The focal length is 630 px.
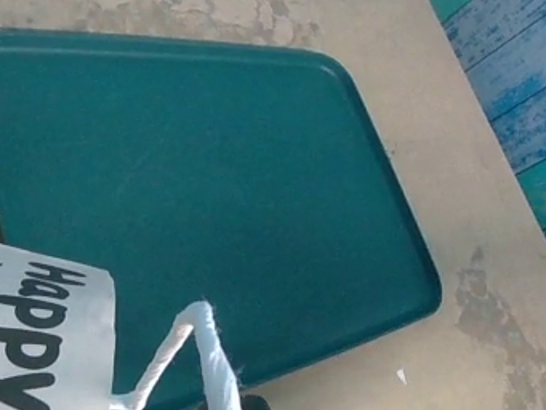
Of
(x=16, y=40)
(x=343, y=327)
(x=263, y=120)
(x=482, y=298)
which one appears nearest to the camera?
(x=16, y=40)

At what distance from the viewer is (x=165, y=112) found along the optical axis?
0.475 m

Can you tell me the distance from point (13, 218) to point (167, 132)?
14.2cm

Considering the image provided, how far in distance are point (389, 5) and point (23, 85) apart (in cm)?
51.1

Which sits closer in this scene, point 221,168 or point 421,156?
point 221,168

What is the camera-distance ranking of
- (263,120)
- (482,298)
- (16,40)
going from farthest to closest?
1. (482,298)
2. (263,120)
3. (16,40)

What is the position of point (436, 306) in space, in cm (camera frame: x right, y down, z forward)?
(14.5, 9.1, 56.7)

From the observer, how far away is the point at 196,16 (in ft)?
1.802

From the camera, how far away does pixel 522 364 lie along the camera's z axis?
2.088 ft

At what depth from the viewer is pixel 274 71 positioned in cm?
57.7

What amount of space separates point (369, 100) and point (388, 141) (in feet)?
0.162

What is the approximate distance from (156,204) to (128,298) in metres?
0.074

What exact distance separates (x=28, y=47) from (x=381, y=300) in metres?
0.344

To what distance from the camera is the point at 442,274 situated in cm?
61.6

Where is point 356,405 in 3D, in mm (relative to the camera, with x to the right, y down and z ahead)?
(63, 152, 477)

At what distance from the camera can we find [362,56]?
27.23 inches

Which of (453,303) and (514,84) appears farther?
(514,84)

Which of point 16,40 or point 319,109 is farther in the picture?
point 319,109

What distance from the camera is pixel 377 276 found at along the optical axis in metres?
0.547

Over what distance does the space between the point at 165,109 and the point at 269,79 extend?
0.423ft

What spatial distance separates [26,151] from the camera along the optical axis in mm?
388

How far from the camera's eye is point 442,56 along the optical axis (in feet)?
2.652

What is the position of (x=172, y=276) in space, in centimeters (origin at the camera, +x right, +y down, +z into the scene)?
(-6.8, 4.8, 41.7)
